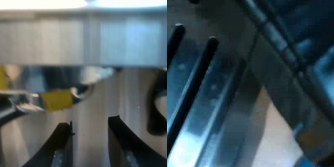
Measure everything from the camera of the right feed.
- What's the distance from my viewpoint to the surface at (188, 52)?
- Approx. 9.1 inches
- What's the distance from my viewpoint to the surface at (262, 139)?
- Approx. 11.0 inches
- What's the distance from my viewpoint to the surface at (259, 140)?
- Approx. 10.4 inches
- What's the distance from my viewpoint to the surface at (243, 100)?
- Approx. 9.1 inches
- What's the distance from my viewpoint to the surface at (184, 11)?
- Approx. 9.4 inches
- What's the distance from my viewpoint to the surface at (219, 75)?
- Approx. 9.1 inches
